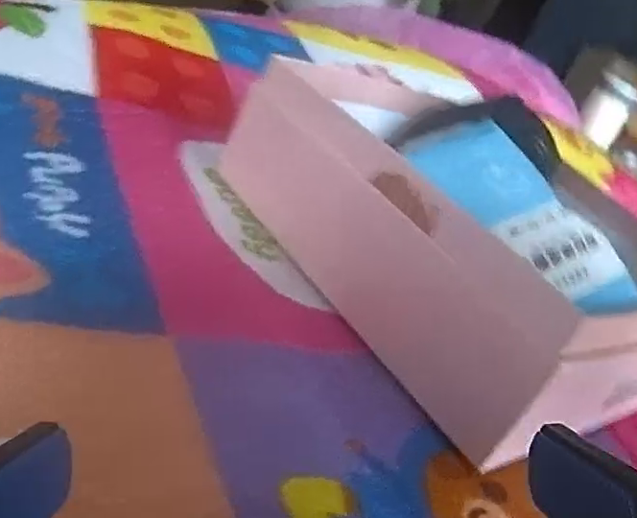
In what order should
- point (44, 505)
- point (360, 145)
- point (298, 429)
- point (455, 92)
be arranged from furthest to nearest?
point (455, 92) → point (360, 145) → point (298, 429) → point (44, 505)

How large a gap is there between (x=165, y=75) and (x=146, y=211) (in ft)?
0.543

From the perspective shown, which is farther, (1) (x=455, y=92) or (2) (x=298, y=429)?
(1) (x=455, y=92)

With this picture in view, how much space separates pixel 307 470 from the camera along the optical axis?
207 mm

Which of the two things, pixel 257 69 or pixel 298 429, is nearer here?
pixel 298 429

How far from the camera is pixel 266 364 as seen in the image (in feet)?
0.797

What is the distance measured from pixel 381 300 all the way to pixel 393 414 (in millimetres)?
44

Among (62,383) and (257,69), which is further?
(257,69)

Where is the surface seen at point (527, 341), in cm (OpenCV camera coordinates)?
(6.8, 2.7, 22.5)

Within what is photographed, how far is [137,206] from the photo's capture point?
294 mm

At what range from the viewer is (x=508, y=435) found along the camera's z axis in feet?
0.761

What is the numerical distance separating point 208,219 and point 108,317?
9.5 cm

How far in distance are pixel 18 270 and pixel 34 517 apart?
130 millimetres

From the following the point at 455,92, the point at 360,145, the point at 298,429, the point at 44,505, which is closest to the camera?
the point at 44,505

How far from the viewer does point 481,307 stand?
23.6 centimetres

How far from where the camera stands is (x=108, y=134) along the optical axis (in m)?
0.340

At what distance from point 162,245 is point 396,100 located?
0.154 m

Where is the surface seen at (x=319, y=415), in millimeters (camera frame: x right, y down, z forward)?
(1, 52, 233)

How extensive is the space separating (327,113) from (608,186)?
17.96 inches

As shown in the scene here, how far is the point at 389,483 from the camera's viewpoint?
0.218m

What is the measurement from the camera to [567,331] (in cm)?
21.6

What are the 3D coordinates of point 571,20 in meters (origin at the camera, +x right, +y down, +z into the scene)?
(0.859, -0.803, 2.232)

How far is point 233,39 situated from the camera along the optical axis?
1.761 feet
